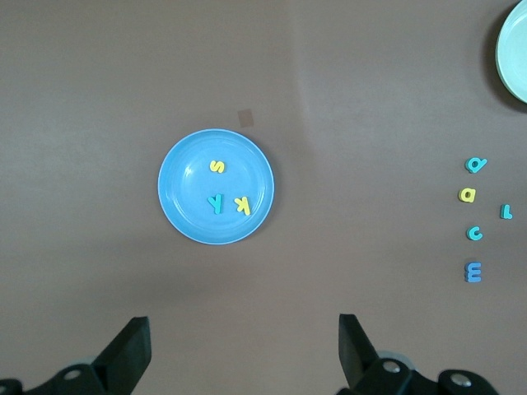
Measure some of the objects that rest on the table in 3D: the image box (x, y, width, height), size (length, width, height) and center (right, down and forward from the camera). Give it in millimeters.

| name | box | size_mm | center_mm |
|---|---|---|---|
| blue plate | [158, 129, 116, 115] | [194, 193, 19] | [-81, -17, 559] |

